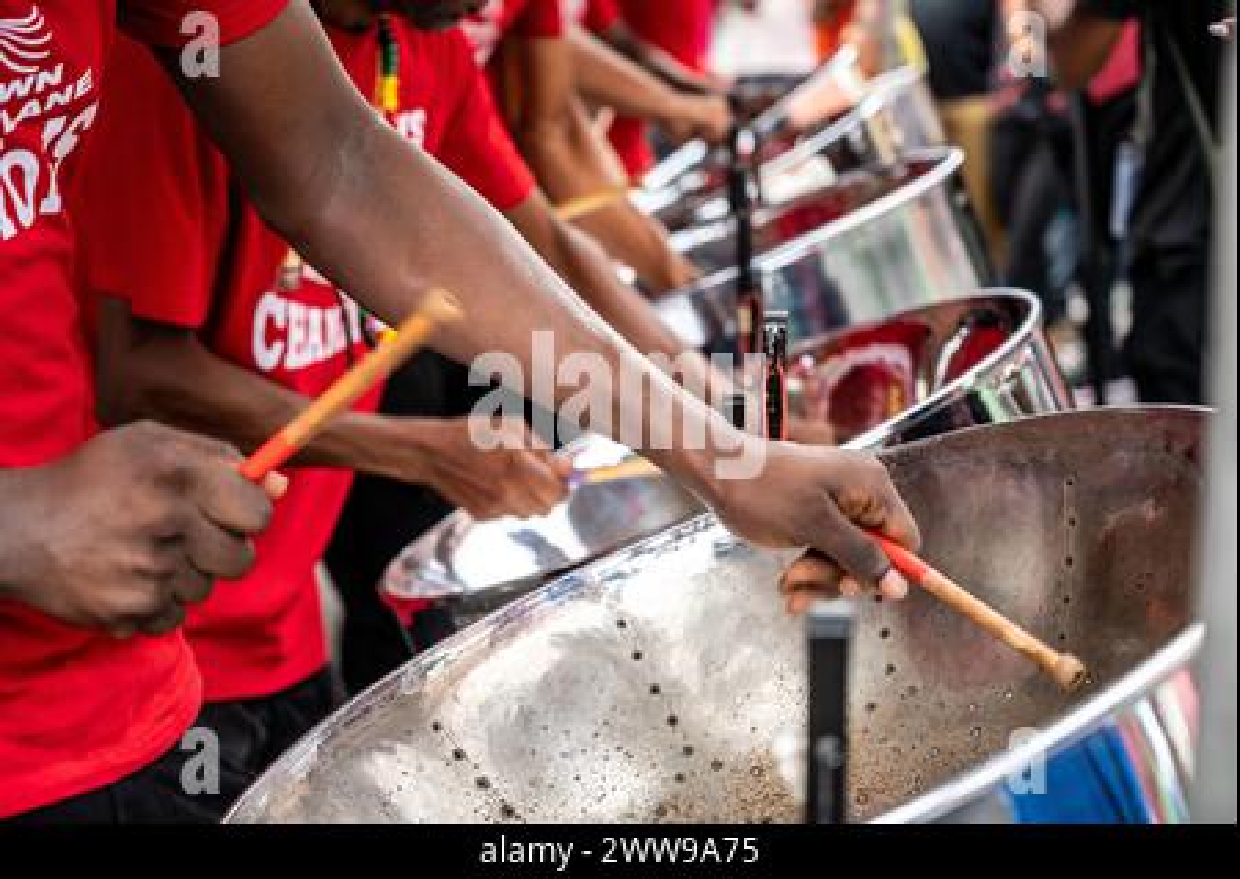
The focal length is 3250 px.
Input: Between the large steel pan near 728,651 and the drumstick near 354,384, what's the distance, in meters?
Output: 0.423 meters.
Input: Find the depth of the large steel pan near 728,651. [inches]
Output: 72.9 inches.
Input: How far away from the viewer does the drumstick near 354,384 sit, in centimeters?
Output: 149.9 centimeters.
